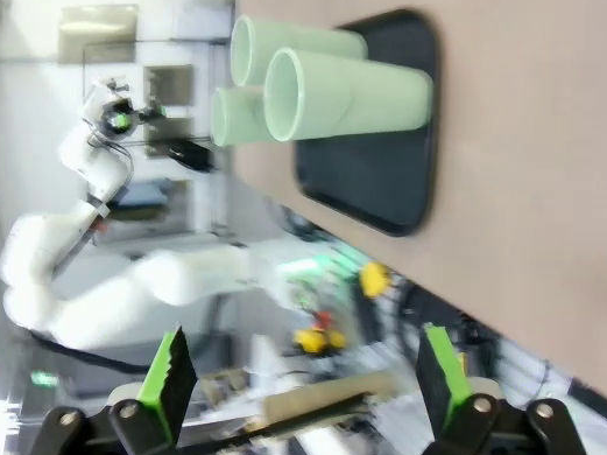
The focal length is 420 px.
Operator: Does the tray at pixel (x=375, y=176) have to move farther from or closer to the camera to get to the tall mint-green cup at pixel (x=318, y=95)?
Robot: Closer
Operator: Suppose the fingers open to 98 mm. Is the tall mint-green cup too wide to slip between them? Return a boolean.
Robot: False
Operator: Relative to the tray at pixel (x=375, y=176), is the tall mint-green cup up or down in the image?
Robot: Up
